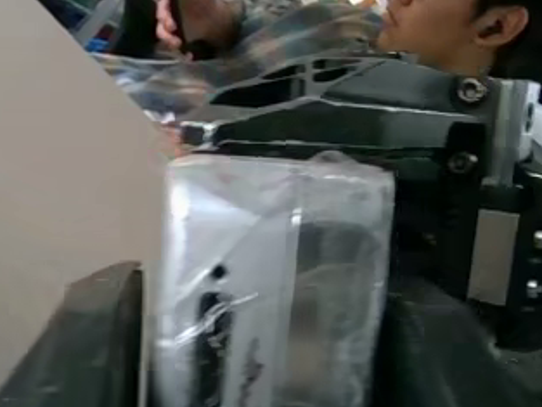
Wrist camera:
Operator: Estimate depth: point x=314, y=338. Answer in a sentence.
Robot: The depth is 76 mm.
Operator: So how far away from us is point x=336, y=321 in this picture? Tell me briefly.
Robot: Somewhere near 76 mm.
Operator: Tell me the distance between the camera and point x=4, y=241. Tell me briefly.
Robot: Somewhere near 303 mm.
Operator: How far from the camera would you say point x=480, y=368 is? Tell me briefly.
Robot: Somewhere near 70 mm.
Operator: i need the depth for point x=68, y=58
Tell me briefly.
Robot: Close to 504 mm.
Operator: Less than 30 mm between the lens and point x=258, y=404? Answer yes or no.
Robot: No
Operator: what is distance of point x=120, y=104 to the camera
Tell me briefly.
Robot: 524 mm or so.
